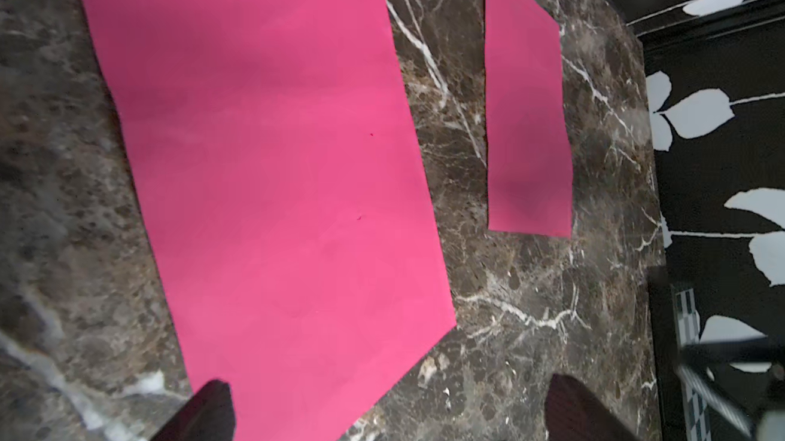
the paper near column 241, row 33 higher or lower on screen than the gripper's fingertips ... Higher.
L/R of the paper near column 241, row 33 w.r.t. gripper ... Left.
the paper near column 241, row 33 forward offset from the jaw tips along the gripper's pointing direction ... 11 centimeters.
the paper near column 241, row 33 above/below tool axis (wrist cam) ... Up: 6 centimeters.
